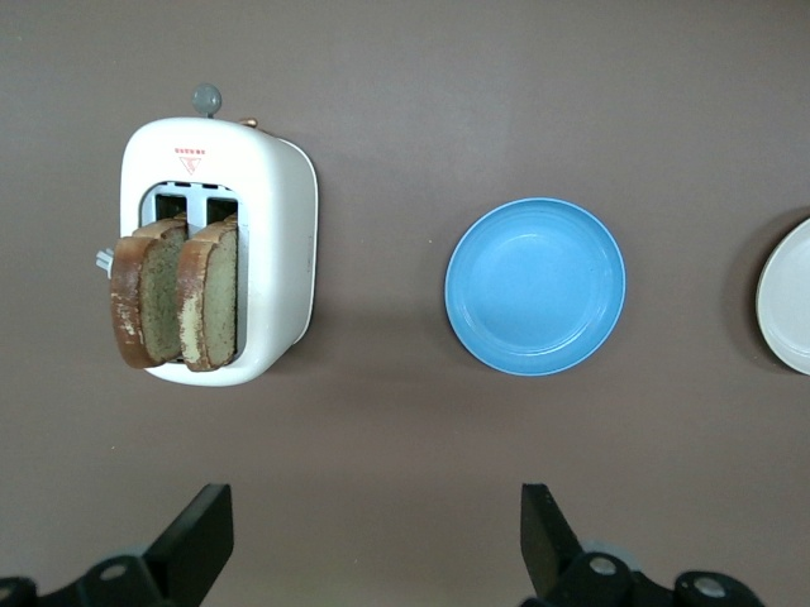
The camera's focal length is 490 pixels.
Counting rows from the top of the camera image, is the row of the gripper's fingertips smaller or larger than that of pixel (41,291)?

larger

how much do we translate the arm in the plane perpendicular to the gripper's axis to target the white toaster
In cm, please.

10.3 cm left / 8.7 cm up

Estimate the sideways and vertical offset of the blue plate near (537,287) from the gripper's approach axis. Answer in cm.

15.5 cm right / 5.2 cm up

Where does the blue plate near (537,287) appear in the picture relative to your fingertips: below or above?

above

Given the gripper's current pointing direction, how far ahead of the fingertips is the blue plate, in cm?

40.0 cm

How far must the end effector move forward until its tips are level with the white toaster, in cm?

24.9 cm

